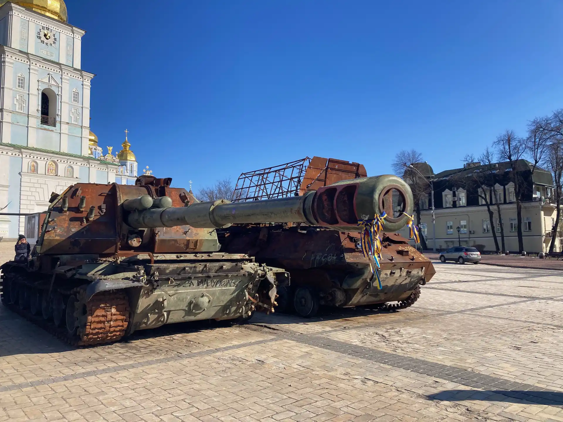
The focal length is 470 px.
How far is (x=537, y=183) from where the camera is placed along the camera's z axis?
45.8 meters

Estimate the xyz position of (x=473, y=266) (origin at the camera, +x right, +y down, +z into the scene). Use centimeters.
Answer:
(1261, 363, 3092)

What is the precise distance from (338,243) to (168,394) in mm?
5465

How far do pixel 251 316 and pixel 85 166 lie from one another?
3675 centimetres

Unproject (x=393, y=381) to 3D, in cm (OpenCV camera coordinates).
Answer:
(137, 208, 575)

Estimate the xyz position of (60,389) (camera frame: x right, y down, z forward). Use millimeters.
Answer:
(-2526, 2034, 5383)

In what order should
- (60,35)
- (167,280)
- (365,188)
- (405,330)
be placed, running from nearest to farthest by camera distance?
1. (365,188)
2. (167,280)
3. (405,330)
4. (60,35)

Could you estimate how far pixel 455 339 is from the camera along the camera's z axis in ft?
26.9

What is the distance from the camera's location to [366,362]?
6613mm

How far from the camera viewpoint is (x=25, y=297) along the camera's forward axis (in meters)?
10.5

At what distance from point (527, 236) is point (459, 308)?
38.0 meters

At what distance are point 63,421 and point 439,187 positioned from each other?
52972mm

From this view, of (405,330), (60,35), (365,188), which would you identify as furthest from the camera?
(60,35)

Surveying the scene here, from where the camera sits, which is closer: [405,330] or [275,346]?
[275,346]

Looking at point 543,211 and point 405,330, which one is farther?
point 543,211

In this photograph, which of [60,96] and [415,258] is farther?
[60,96]

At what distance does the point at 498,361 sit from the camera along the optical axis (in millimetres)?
6672

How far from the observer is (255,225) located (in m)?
12.6

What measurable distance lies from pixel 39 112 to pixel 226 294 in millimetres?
37399

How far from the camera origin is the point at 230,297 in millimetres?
8250

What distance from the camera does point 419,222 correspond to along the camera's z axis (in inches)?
2078

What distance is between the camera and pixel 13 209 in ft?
120

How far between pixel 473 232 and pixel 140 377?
4830 centimetres
